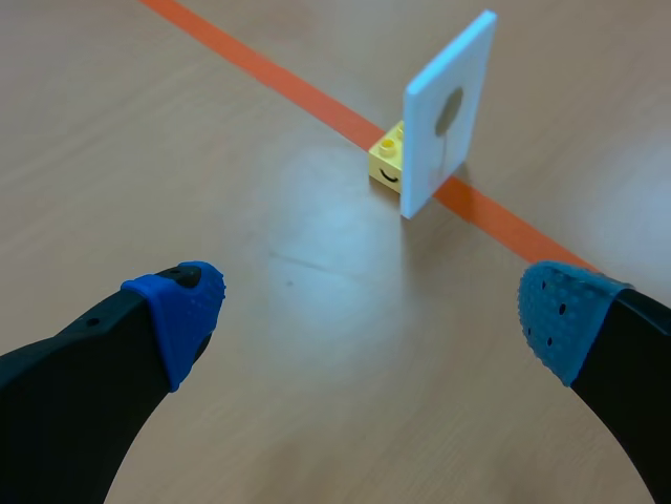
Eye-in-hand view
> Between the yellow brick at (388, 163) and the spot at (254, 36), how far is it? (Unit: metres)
0.162 m.
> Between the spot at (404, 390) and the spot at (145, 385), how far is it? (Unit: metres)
0.116 m.
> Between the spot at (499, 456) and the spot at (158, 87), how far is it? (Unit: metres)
0.286 m.
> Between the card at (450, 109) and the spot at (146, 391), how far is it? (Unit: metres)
0.155 m.
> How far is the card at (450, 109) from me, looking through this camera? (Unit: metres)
0.175 m.
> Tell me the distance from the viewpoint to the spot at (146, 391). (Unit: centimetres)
8.7 cm.
